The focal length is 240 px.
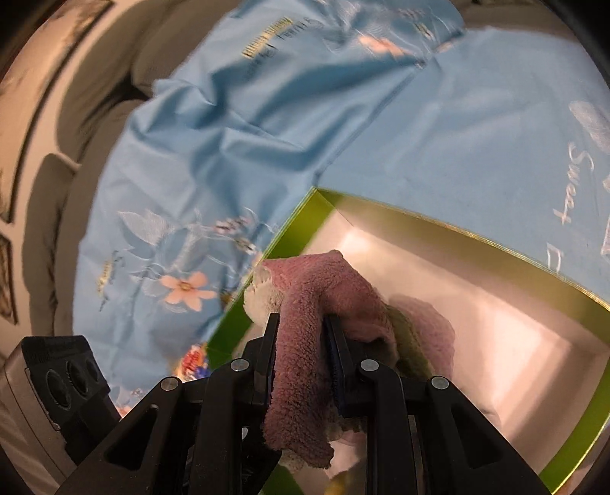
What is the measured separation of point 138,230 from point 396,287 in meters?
0.369

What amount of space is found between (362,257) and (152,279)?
332 mm

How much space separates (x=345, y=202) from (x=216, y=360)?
19.5cm

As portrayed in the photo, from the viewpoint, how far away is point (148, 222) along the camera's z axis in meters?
0.303

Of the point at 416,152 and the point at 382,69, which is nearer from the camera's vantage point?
the point at 416,152

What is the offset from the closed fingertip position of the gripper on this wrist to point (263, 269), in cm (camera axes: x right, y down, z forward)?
(-2.9, -3.0, 3.2)

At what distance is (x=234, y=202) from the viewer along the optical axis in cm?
34.2

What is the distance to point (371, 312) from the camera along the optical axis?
11.8 cm

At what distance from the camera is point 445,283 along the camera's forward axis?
6.11 inches

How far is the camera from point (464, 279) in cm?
14.4

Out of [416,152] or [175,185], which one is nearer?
[416,152]

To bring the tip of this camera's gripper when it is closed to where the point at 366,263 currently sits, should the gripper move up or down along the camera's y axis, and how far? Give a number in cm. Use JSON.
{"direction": "up", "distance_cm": 3.3}

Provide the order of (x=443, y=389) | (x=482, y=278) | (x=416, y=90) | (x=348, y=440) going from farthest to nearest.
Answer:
(x=416, y=90)
(x=348, y=440)
(x=482, y=278)
(x=443, y=389)

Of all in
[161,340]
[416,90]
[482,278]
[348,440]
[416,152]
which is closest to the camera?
[482,278]

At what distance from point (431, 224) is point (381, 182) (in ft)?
0.486

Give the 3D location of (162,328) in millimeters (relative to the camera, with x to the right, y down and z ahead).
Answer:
(-262, 127, 370)

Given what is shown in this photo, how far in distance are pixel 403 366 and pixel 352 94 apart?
1.235 feet

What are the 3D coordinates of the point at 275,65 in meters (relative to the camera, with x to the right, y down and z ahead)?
(-0.039, -0.274, 0.244)

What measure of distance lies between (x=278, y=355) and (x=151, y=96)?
585mm

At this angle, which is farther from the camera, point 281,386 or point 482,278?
point 482,278

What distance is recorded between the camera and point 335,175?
32.3cm

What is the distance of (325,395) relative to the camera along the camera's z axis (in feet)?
0.269

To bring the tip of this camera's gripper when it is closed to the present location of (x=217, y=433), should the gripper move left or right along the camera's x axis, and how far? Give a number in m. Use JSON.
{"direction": "left", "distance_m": 0.024}

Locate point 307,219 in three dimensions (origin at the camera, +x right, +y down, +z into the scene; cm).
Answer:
(0.4, -3.9, 21.8)

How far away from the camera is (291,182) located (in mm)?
376

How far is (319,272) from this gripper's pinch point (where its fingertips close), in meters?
0.033

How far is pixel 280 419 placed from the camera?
0.065m
